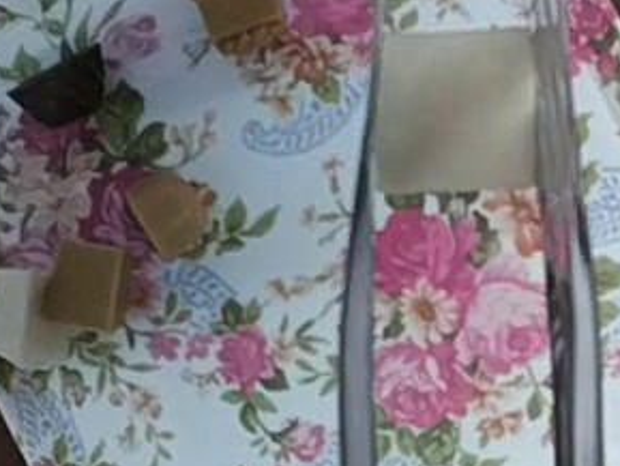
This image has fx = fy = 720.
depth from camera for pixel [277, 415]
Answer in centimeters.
Approximately 20.6 cm.

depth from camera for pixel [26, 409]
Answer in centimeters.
Approximately 20.4 cm.

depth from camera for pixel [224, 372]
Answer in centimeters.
Approximately 20.8 cm.

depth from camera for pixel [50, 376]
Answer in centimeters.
Approximately 21.3 cm.

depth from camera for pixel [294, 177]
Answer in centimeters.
Approximately 21.1 cm.

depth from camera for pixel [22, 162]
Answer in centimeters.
Approximately 21.9 cm.

